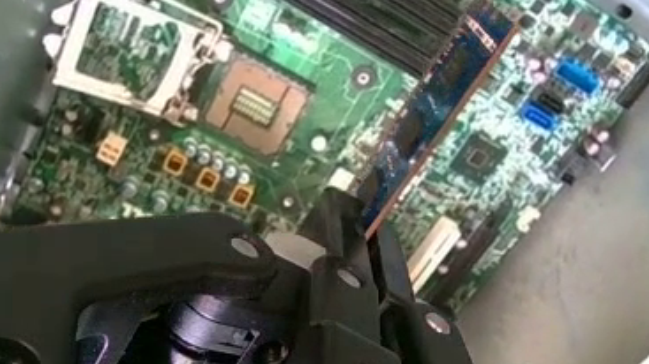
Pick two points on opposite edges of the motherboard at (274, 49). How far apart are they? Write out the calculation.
Physical size ≈ 26.1 cm
Opposite edges: (62, 9), (620, 115)
Apparent size = √((620 − 62)² + (115 − 9)²) = 568 px
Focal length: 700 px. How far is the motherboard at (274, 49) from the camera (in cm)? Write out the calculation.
Depth = focal length × physical size ÷ apparent size = 700 × 26.1 ÷ 568 = 32.2 cm
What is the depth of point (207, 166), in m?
0.353
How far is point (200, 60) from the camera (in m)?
0.320
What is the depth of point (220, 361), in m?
0.109
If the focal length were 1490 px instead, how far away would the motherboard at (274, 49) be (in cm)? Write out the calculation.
Depth = focal length × physical size ÷ apparent size = 1490 × 26.1 ÷ 568 = 68.5 cm
